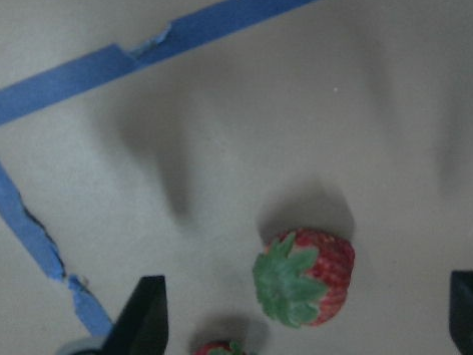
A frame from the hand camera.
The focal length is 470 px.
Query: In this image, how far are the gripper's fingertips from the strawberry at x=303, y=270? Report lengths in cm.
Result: 1.6 cm
